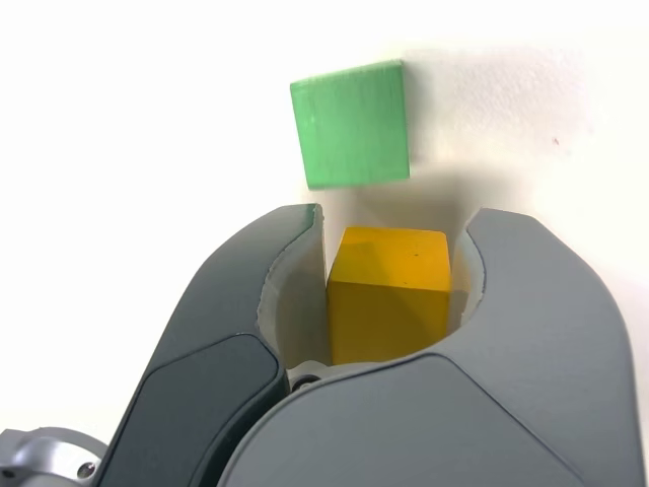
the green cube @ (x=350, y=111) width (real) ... 3.8 centimetres
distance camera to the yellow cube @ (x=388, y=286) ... 11.8 centimetres
